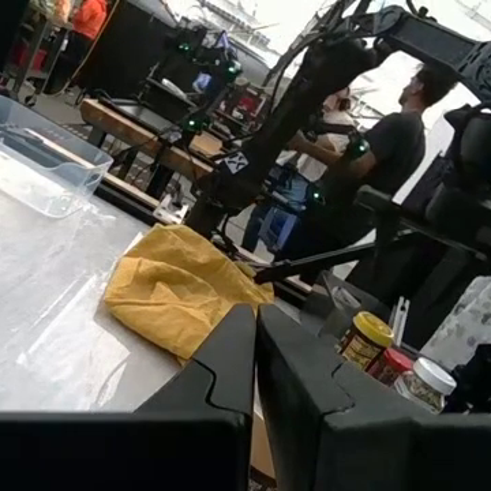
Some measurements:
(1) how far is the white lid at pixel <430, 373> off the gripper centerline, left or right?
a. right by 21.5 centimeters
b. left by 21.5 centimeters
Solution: a.
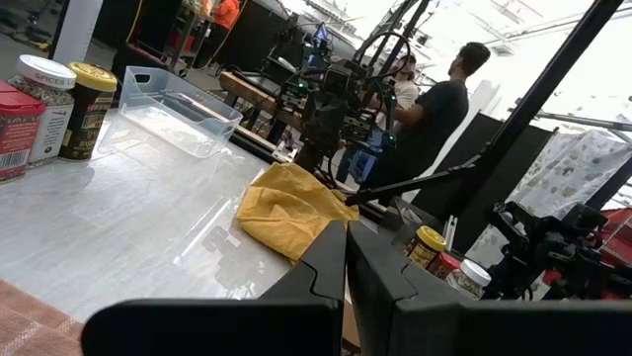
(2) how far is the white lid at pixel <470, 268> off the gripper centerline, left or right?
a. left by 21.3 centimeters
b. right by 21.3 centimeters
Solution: b.
